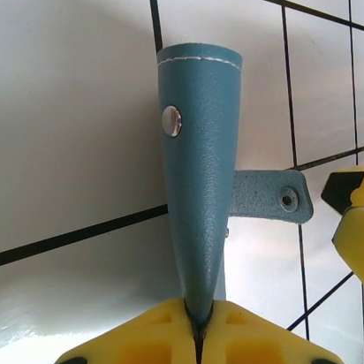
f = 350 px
In the gripper's own frame, the card holder seen at (198, 181)'s up/down displacement from the approach line is 4.1cm up.
